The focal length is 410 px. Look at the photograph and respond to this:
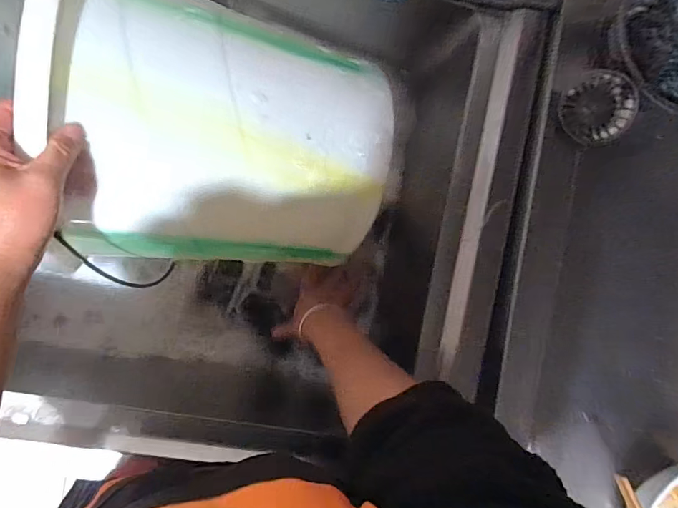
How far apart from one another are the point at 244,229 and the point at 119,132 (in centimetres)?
14.2

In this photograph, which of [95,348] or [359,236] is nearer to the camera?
[359,236]

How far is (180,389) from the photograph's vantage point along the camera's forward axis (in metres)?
0.599

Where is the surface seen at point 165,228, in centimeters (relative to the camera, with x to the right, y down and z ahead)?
(-17.1, -2.5, 40.1)

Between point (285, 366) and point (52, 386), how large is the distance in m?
0.317

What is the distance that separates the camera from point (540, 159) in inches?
18.37

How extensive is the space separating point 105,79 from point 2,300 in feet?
0.597

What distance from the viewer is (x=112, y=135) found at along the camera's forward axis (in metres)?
0.336

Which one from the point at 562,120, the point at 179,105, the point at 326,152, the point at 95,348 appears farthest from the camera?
the point at 95,348

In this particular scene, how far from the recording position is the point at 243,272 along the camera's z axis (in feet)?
2.043

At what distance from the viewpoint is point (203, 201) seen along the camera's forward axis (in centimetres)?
39.0

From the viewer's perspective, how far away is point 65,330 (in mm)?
565

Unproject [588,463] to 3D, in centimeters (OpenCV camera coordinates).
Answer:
(28.5, 23.9, 47.5)

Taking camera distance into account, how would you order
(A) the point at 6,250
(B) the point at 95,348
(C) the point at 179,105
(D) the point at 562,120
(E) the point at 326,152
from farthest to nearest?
(B) the point at 95,348 > (D) the point at 562,120 > (E) the point at 326,152 > (C) the point at 179,105 > (A) the point at 6,250

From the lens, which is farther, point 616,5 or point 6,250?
point 616,5

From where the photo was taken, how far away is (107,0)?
0.330 meters

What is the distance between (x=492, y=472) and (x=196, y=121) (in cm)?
34.7

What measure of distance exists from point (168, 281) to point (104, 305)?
9.7 centimetres

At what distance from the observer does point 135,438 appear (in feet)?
1.332

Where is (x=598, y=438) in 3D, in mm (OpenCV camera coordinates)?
(305, 217, 491)

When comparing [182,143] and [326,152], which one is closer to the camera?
[182,143]

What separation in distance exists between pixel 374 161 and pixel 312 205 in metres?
0.080

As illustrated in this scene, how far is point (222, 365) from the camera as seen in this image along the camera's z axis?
2.066 ft
